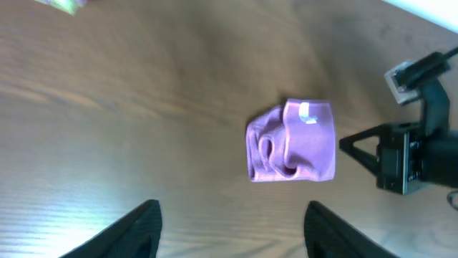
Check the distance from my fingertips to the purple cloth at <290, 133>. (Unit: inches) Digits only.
12.1
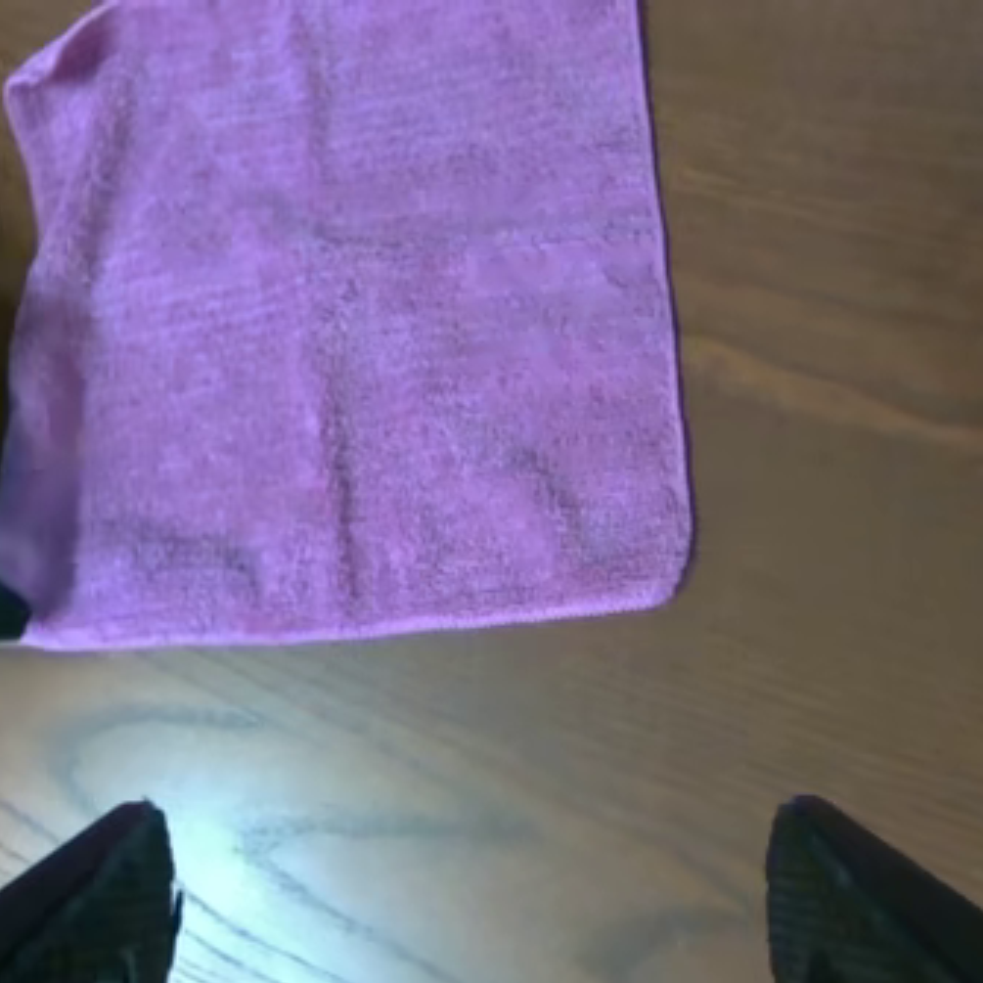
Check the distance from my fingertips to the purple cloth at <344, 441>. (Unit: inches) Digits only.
12.1
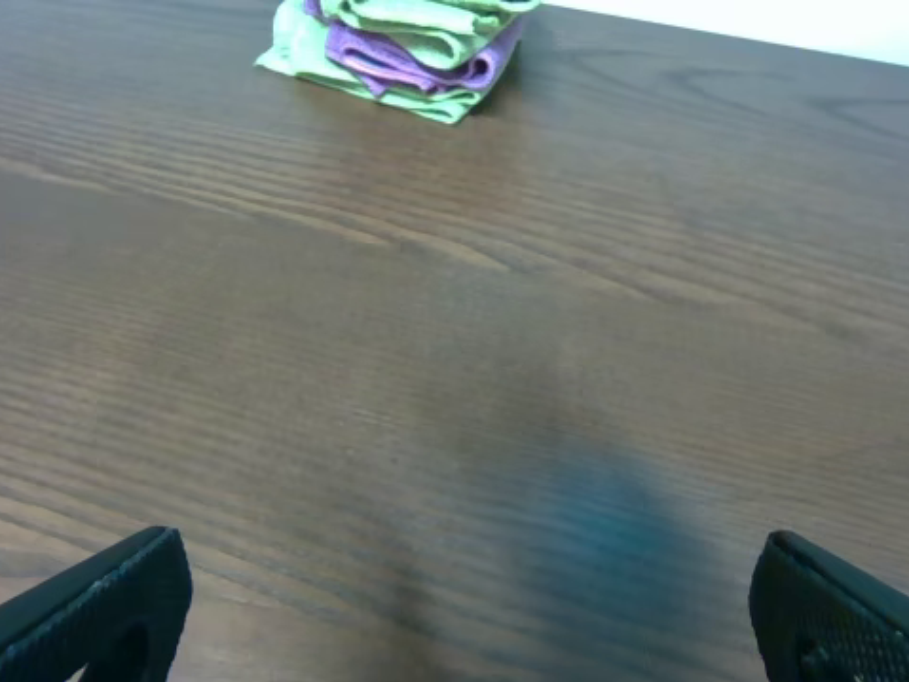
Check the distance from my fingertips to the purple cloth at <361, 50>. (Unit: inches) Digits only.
13.9
